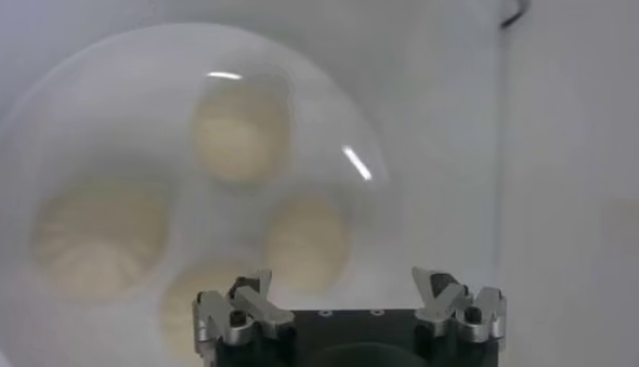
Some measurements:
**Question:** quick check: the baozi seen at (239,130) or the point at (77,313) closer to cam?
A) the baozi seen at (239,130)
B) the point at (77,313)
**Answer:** B

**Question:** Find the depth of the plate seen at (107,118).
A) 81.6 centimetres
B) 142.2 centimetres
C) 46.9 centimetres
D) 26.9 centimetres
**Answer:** D

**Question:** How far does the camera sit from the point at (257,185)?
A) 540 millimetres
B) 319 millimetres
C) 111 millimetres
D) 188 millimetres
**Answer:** B

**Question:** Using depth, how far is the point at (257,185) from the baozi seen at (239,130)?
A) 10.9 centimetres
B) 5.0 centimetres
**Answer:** B

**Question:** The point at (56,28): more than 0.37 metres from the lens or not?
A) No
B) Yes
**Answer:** A

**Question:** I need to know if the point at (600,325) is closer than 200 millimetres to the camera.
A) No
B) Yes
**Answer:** A

